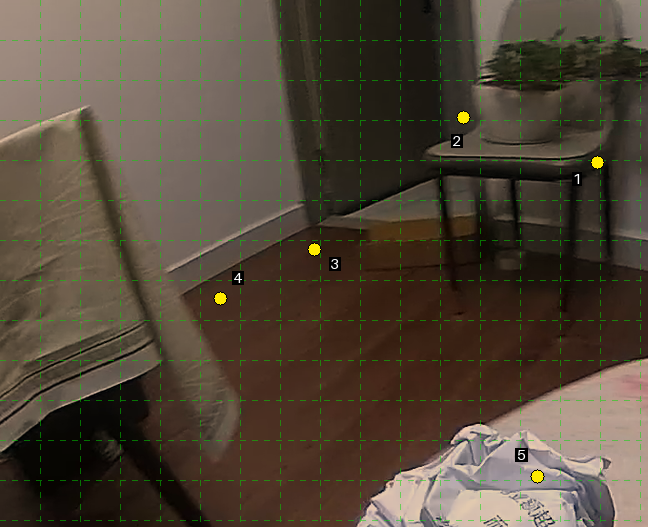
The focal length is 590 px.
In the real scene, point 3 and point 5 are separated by 2.2 m, point to point.
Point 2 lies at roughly 3.0 m from the camera.
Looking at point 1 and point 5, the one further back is point 1.
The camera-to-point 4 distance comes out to 2.0 m.
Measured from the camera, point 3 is 2.3 m away.
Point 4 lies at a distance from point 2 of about 1.7 m.
